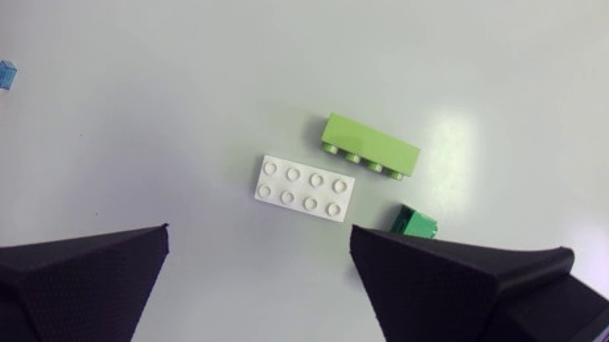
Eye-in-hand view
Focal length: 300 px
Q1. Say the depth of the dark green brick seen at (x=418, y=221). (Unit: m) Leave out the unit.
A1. 0.183

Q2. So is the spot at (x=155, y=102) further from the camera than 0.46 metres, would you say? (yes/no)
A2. No

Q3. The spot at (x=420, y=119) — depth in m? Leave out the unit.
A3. 0.211

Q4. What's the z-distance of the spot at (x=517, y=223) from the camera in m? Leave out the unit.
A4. 0.206

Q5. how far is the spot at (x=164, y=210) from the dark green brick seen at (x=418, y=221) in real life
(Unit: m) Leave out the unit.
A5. 0.194

